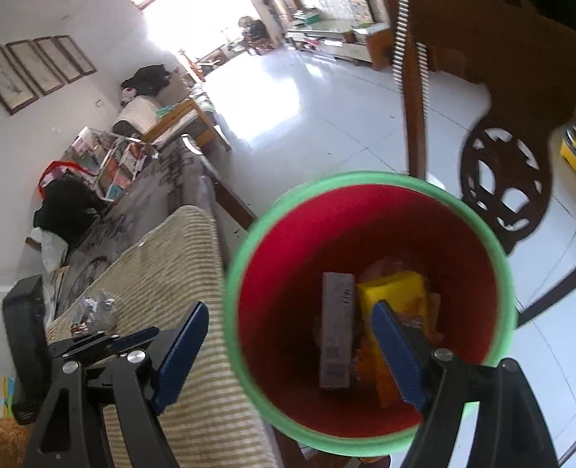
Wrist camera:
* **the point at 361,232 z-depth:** 29 cm
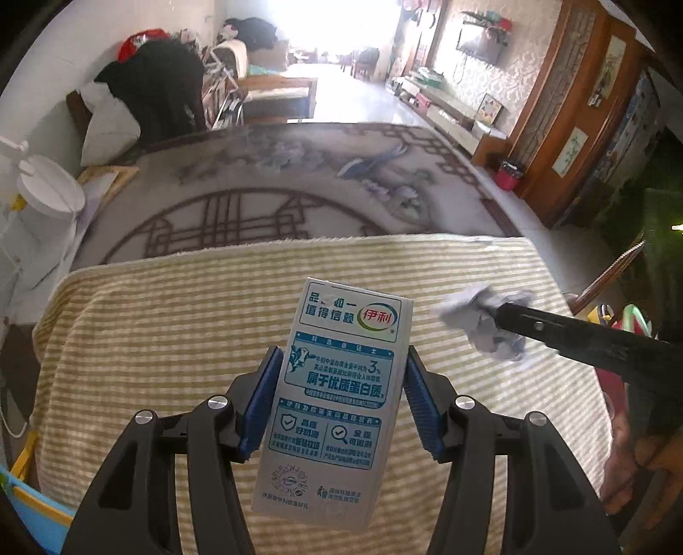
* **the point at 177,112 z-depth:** 46 cm
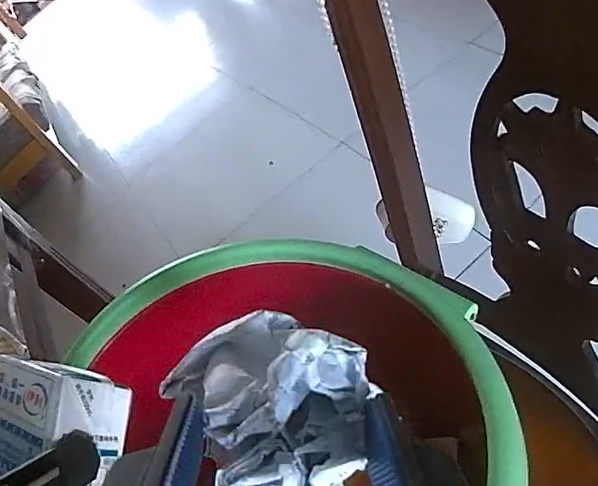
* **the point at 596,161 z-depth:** 29 cm
